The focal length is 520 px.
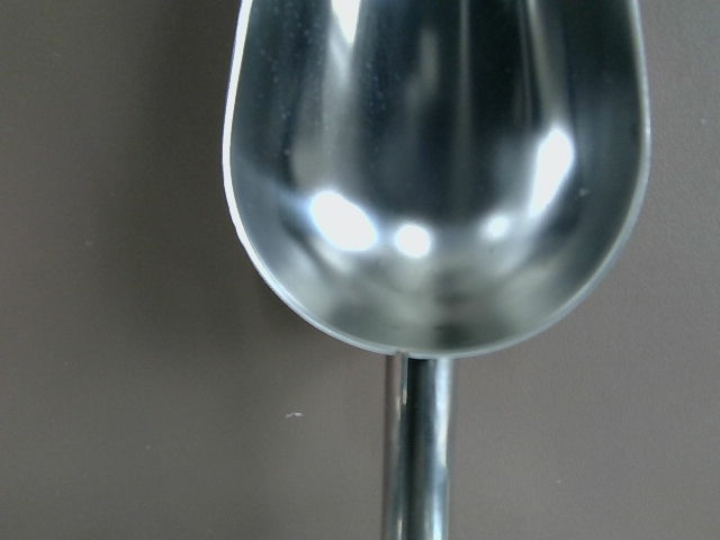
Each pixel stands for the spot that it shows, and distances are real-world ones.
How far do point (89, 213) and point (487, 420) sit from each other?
0.15 metres

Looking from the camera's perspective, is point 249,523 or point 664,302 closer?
point 664,302

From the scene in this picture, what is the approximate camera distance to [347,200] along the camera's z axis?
0.14m

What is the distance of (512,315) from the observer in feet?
0.44

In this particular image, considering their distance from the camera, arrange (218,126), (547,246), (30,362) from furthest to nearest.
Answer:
(30,362), (218,126), (547,246)

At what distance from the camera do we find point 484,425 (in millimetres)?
180

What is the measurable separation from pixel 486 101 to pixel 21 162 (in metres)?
0.15

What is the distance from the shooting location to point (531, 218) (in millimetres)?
138

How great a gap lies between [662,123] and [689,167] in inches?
0.62

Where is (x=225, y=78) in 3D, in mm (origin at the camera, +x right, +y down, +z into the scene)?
(-41, -58, 158)

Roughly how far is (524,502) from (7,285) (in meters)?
0.20

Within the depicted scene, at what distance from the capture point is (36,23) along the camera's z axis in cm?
15.8

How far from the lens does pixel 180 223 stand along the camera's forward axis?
0.17 m

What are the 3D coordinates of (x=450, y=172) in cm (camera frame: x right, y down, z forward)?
(2.4, -2.6, 14.2)

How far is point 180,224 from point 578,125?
0.405 feet

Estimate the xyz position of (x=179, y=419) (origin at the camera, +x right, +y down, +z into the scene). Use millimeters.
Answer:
(-66, 55, 189)

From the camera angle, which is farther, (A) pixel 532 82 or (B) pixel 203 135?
(B) pixel 203 135

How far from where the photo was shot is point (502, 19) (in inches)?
5.38

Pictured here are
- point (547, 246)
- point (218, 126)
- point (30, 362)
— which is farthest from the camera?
point (30, 362)

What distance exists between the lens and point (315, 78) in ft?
0.45

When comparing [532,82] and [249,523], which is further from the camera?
[249,523]

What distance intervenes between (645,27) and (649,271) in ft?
0.23

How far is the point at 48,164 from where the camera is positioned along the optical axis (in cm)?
16.9
